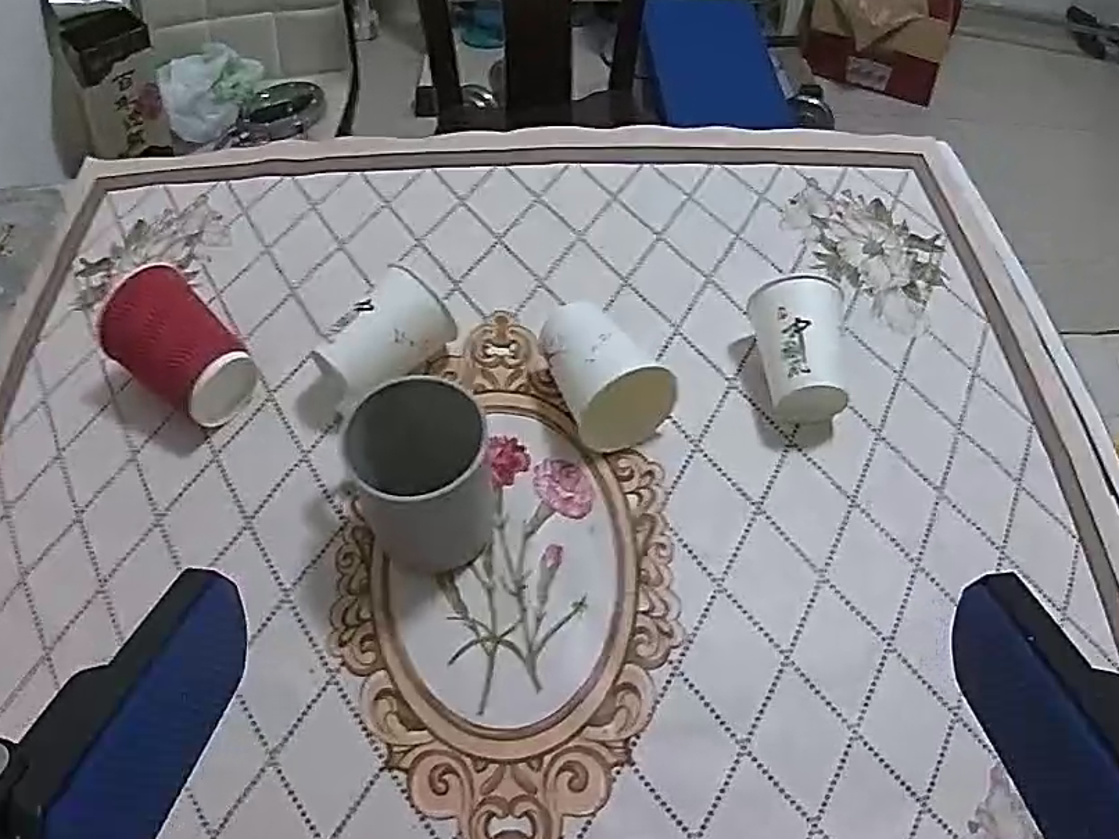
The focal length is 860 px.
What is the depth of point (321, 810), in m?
0.417
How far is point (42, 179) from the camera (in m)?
1.103
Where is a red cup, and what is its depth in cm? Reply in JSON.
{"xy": [160, 333], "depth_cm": 55.9}
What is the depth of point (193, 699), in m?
0.098
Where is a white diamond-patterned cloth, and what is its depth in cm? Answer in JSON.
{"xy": [814, 784], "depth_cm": 44.0}
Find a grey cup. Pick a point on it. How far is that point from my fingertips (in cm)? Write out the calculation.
Where the fingertips would meet: pixel (603, 569), depth ≈ 12.9 cm
Grey cup: pixel (413, 440), depth ≈ 51.3 cm
Ahead = object depth - fingertip depth = 51.3 - 12.9 = 38.4 cm
Right of the fingertips ≈ -11.3 cm
Down from the fingertips ≈ 2.9 cm
Total distance = √(ahead² + right² + down²) = √(38.4² + (-11.3)² + 2.9²) = 40.1 cm
